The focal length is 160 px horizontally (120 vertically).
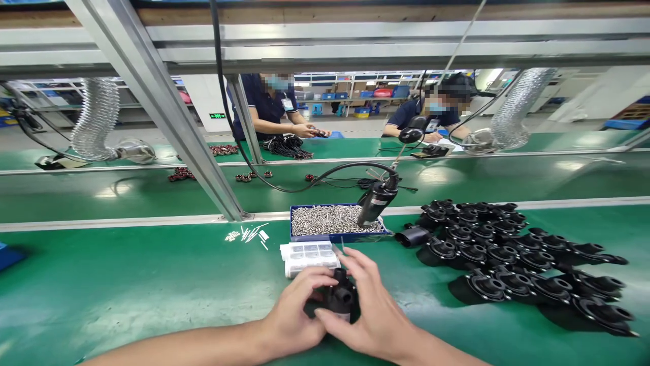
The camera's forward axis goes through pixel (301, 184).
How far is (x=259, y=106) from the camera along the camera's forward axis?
0.839 meters

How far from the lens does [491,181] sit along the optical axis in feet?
2.384

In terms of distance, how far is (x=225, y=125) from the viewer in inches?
133.96

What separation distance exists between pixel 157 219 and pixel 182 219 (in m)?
0.086

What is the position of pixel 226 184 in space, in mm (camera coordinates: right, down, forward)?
(-187, 1, 398)

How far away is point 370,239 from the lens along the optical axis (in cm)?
38.7

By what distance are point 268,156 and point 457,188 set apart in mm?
978

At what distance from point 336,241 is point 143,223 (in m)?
0.581

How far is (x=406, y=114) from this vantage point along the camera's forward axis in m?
1.195

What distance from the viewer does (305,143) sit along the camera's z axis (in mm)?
1223

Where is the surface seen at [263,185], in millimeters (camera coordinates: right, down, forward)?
(-169, 5, 698)

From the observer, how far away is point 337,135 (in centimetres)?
165.7

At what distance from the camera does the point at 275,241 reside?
16.39 inches

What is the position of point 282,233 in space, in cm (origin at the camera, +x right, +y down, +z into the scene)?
(-5.3, 17.6, 44.0)

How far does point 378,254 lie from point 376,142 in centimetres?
108.3

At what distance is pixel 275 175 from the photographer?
738mm
